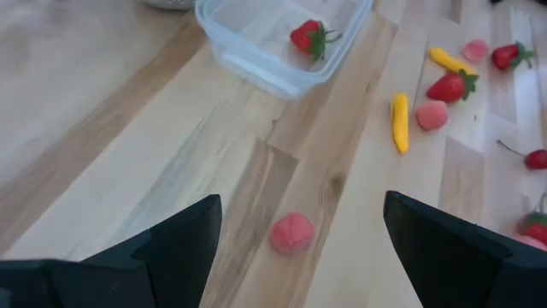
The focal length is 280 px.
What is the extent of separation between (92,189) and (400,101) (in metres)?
0.281

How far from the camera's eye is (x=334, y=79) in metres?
0.291

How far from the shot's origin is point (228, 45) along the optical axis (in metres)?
0.218

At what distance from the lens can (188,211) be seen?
8.7cm

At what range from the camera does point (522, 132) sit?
0.329 meters

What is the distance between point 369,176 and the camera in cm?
24.6

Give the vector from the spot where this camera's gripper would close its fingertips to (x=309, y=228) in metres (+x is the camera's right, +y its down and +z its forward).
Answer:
(0.013, 0.029, 0.079)

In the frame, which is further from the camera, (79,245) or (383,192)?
(383,192)

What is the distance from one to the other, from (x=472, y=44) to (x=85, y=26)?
0.449 metres

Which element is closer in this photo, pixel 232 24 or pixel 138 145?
pixel 138 145

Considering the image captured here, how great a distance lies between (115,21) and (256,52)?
15.0cm

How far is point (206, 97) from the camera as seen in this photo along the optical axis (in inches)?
9.51

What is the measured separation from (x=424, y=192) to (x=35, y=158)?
30.7 centimetres

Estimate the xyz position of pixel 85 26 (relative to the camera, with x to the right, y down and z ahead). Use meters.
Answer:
(-0.169, -0.116, 0.244)

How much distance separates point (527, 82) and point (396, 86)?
22.9 centimetres

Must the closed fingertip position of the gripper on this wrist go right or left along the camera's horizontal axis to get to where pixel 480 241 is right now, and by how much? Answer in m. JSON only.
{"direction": "right", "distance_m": 0.038}

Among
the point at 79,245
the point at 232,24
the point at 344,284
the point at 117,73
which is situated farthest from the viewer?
the point at 232,24

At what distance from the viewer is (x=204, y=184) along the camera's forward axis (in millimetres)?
206

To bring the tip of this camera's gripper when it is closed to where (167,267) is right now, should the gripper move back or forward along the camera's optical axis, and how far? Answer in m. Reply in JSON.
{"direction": "back", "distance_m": 0.044}

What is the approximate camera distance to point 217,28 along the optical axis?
0.211 m

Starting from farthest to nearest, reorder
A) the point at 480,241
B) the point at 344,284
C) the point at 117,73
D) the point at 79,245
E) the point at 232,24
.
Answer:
the point at 232,24 → the point at 117,73 → the point at 344,284 → the point at 79,245 → the point at 480,241

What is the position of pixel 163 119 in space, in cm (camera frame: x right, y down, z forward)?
(-9.0, -3.0, 22.2)

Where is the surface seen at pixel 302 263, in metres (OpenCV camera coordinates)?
(0.019, 0.076, 0.198)

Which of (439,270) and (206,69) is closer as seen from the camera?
(439,270)

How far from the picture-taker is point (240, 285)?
0.181 metres

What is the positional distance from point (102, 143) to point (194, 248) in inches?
6.42

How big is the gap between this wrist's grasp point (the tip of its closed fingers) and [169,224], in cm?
5.1
